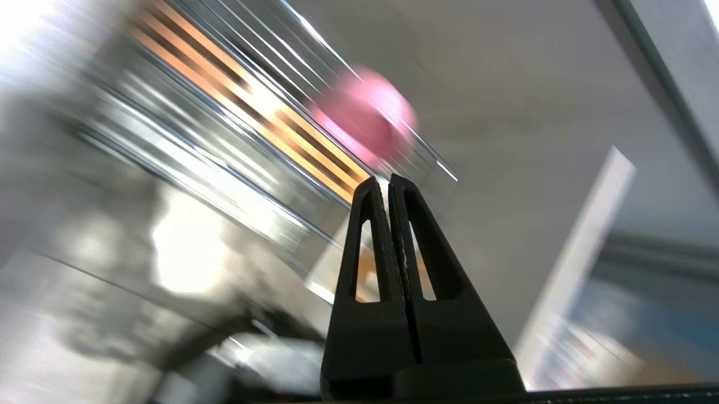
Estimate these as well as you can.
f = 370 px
range to the spot at 565,222 - 32 cm
